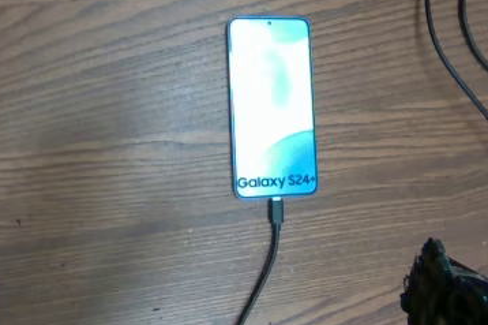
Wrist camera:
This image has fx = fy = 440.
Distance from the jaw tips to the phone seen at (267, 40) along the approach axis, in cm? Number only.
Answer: 31.8
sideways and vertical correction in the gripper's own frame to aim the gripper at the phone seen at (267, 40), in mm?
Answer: 54 to the right, then 42 down
